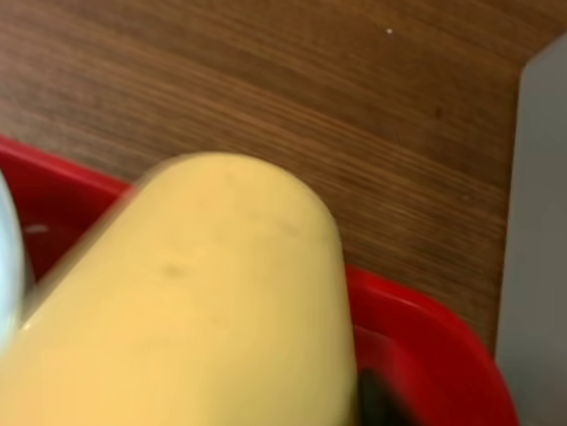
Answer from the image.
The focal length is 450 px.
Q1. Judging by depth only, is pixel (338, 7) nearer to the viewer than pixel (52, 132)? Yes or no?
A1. No.

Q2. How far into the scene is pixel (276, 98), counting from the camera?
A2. 177 millimetres.

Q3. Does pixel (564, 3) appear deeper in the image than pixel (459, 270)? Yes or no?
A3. Yes.

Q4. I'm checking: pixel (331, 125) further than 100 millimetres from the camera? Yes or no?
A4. Yes.

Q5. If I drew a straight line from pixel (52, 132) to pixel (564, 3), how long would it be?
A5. 251 millimetres.

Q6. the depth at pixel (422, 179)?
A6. 177 millimetres.

